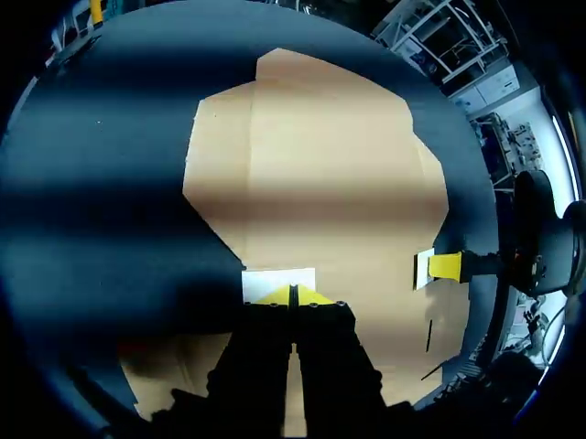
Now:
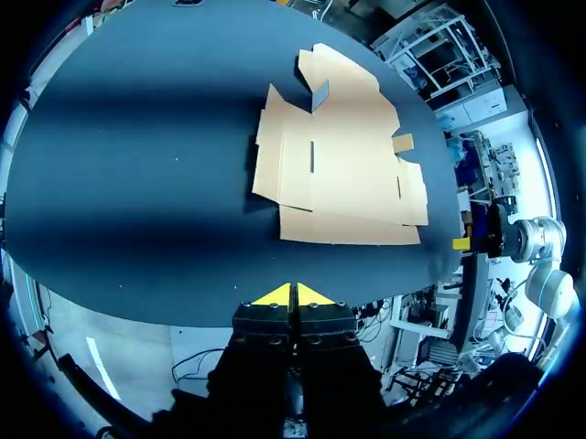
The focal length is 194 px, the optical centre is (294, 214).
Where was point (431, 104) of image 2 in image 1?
[444, 90]
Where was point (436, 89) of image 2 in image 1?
[447, 73]
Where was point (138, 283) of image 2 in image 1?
out of view
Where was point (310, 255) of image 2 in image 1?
out of view
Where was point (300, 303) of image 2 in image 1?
on the gripper
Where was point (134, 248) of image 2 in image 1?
out of view
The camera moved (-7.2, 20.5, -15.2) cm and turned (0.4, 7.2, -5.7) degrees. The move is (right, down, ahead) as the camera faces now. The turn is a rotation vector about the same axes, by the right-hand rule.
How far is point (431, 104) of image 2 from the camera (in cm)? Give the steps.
In image 1: (444, 90)
Lens distortion: too large to triangulate
Depth by eye ≈ 262.3 cm
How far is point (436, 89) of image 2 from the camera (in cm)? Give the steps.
In image 1: (447, 73)
Lens distortion: too large to triangulate
Depth by eye ≈ 213.9 cm
